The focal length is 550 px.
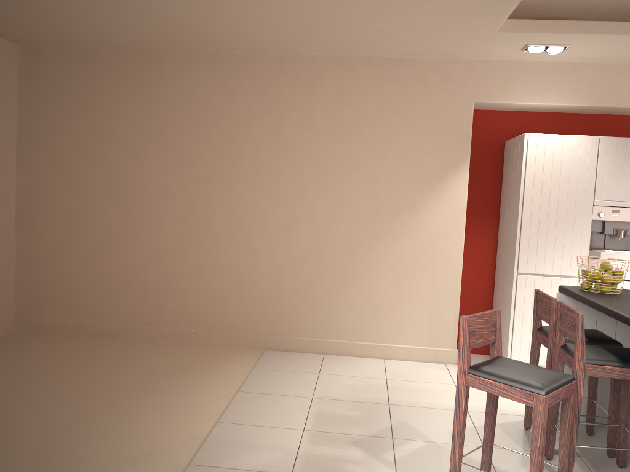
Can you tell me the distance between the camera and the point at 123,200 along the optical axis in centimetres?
568

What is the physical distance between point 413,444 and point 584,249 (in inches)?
102

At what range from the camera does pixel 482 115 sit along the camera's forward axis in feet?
18.7

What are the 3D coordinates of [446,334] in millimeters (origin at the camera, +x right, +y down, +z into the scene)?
(1318, 1012, 5447)

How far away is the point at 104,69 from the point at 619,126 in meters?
5.31

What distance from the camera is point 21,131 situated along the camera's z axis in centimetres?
574

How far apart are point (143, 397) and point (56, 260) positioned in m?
2.34

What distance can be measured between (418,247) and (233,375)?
84.9 inches

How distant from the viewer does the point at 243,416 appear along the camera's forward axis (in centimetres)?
390

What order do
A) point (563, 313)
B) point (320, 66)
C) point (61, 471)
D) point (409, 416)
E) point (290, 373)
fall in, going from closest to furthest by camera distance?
point (61, 471) < point (563, 313) < point (409, 416) < point (290, 373) < point (320, 66)

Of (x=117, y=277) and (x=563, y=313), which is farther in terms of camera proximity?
(x=117, y=277)

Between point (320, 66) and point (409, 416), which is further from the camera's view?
point (320, 66)

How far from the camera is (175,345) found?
566 centimetres

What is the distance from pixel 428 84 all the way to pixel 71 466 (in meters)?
4.33

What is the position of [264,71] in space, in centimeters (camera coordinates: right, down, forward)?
(-50, -161, 545)

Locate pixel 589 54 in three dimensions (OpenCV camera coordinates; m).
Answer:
(2.48, -1.61, 4.92)

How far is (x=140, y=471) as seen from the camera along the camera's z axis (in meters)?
3.12

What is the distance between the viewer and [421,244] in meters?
5.41

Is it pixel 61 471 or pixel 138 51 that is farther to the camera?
pixel 138 51

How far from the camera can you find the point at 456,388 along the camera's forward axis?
284 centimetres

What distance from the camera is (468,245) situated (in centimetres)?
579

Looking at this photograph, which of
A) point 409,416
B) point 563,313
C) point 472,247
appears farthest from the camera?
point 472,247

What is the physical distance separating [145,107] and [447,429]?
164 inches
